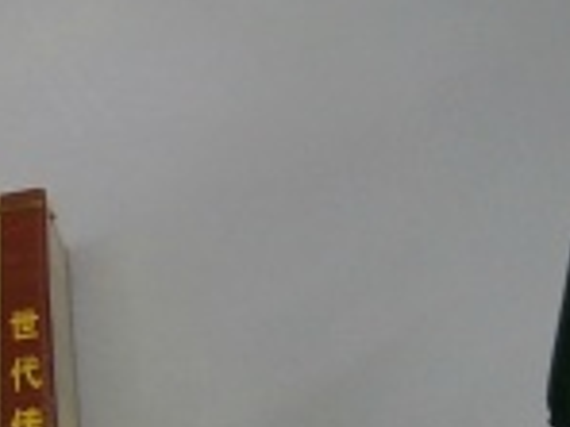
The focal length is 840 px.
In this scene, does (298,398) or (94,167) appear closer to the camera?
(298,398)

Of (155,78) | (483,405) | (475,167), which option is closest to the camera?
(483,405)

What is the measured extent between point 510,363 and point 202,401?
63 millimetres

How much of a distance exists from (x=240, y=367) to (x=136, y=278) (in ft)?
0.11

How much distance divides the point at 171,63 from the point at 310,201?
0.06 metres

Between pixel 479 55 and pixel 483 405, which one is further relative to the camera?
pixel 479 55

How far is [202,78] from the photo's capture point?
0.23 meters

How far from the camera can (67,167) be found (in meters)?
0.21

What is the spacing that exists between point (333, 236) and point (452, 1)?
91 millimetres

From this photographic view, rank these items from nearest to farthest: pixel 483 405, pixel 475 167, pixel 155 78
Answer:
pixel 483 405
pixel 475 167
pixel 155 78

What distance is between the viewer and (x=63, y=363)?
162 mm

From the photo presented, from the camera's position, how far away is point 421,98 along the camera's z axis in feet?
0.74

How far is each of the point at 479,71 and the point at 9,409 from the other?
151mm

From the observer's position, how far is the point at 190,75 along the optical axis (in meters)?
0.23

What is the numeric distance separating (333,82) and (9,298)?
0.11m

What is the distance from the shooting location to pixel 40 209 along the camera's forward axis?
17.4 centimetres

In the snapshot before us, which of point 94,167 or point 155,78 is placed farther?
point 155,78

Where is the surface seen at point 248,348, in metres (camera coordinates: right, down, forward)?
(-0.008, 0.029, 0.180)

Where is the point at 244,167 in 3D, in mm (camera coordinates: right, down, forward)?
(-11, -12, 212)

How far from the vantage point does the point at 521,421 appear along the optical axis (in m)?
0.17

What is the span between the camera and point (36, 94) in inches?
9.06

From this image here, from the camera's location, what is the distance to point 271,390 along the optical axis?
0.570ft

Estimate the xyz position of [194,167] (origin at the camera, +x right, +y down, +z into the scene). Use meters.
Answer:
(-0.023, -0.012, 0.212)
